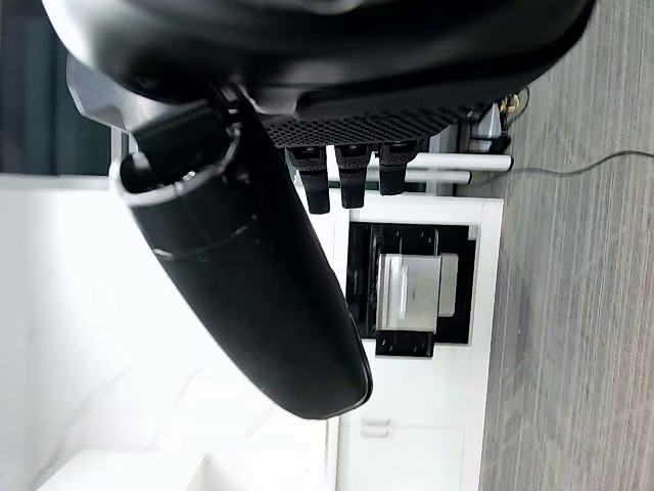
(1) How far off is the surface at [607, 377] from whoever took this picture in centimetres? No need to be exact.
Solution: 95
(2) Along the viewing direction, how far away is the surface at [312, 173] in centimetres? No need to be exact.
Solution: 15
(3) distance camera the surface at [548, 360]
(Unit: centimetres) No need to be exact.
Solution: 123
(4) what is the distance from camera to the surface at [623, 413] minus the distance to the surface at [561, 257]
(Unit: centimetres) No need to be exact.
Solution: -29
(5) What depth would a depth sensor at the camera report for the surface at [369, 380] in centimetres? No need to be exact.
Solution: 9
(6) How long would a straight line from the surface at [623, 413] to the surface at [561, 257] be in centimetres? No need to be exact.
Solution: 54
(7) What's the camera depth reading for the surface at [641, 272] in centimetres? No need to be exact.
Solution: 86
